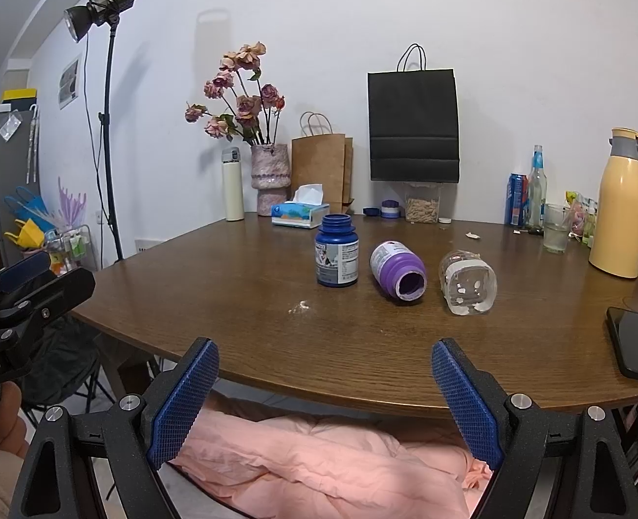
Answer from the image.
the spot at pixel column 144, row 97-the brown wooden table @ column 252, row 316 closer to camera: the brown wooden table @ column 252, row 316
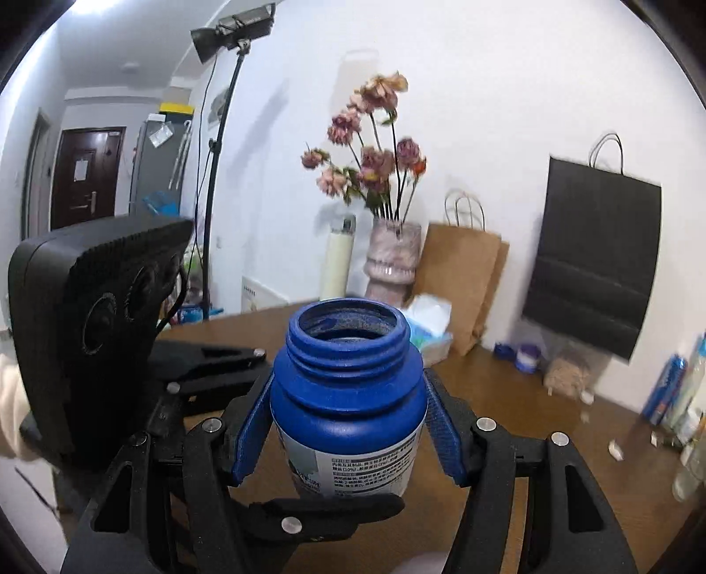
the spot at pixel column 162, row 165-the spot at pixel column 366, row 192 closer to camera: the spot at pixel column 366, row 192
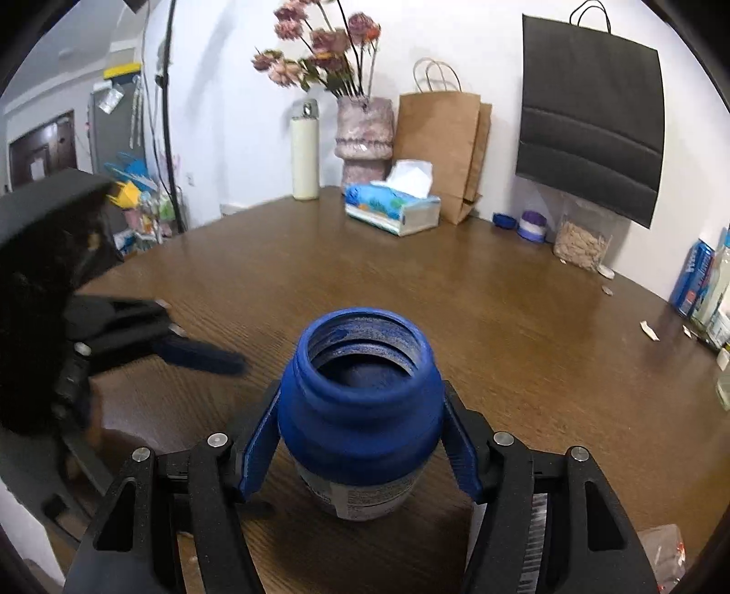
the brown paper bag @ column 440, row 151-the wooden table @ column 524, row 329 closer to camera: the wooden table
